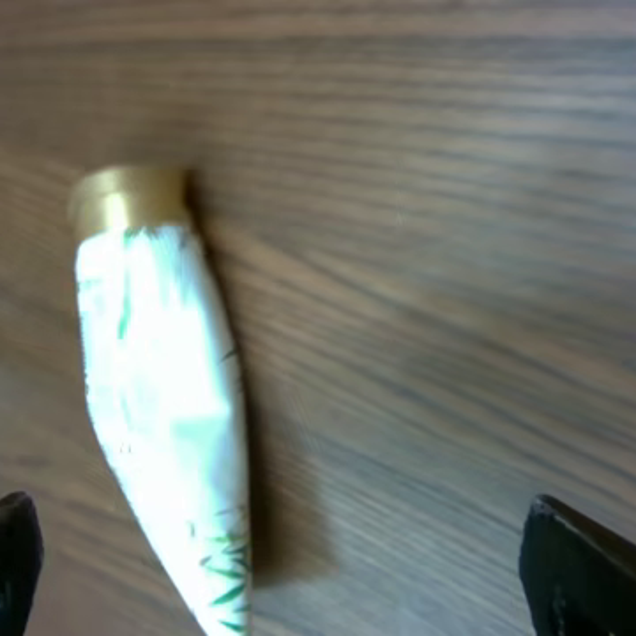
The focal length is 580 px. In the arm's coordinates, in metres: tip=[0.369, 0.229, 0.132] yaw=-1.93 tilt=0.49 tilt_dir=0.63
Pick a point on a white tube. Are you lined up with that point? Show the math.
White tube: at (159, 347)
Where the gripper would land: (427, 352)
Error right in the image ≈ -0.092 m
Error up in the image ≈ 0.002 m
Image right, in the arm's axes = (cos(yaw), sin(yaw)) = (cos(-1.93), sin(-1.93)) = (-0.352, -0.936)
Image up, in the arm's axes = (-sin(yaw), cos(yaw)) = (0.936, -0.352)
Move = error right × image right + error up × image up = -0.092 × (-0.352, -0.936) + 0.002 × (0.936, -0.352) = (0.034, 0.085) m
New position = tip + move = (0.369, 0.229) + (0.034, 0.085) = (0.403, 0.314) m
Distance to move = √(0.034² + 0.085²) = 0.092 m
Lined up (within 0.02 m)? 0.092 ≥ 0.02, so no
